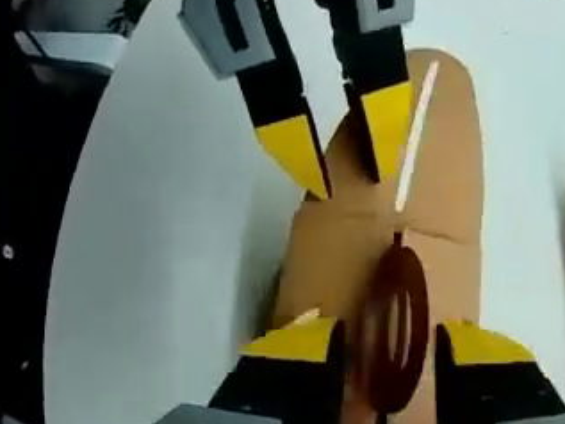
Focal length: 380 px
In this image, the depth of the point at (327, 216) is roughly 17 centimeters.
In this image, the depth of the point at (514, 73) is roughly 31 centimeters.
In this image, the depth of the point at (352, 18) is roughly 12 centimeters.
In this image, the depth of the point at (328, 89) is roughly 30 centimeters.
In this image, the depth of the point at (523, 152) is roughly 28 centimeters.
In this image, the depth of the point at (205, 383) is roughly 22 centimeters.
